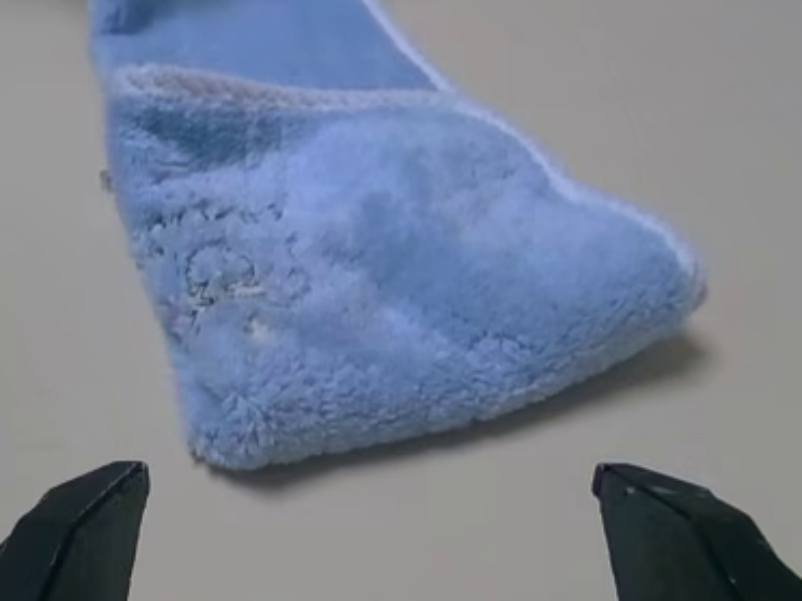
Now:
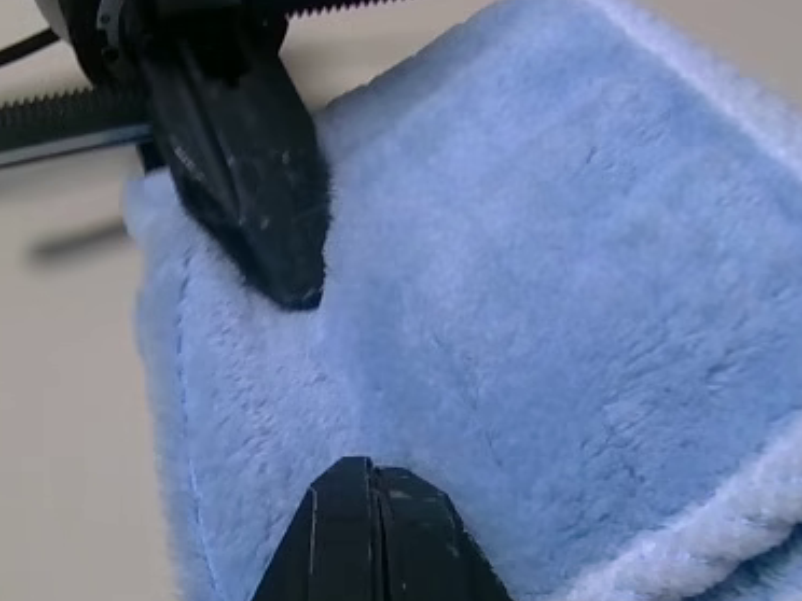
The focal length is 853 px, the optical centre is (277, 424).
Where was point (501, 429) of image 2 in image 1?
[321, 235]
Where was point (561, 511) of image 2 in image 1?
[346, 272]
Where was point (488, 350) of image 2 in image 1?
[318, 195]
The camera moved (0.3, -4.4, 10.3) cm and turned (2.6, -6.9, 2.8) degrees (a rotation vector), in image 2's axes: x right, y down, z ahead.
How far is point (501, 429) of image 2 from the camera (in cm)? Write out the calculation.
In image 1: (321, 235)
Lens distortion: small
With the camera's turn undone = (321, 235) rotated by (-2.6, 6.9, -2.8) degrees = (416, 269)
Shift in y = 269 - 429 = -160 px
Pixels from centre = 269 - 424 = -155 px
Depth = (focal length * move down - pixels from centre * move ahead) / shift = (853 * (-4.4) - (-155) * 10.3) / (-160) = (-3753.2 - (-1596.5)) / (-160) = -2156.7 / (-160) = 13.5 cm
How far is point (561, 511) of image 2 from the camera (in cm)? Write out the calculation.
In image 1: (346, 272)
Lens distortion: small
With the camera's turn undone = (346, 272) rotated by (-2.6, 6.9, -2.8) degrees = (443, 304)
Shift in y = 304 - 511 = -207 px
Pixels from centre = 304 - 424 = -120 px
Depth = (focal length * move down - pixels from centre * move ahead) / shift = (853 * (-4.4) - (-120) * 10.3) / (-207) = (-3753.2 - (-1236)) / (-207) = -2517.2 / (-207) = 12.2 cm
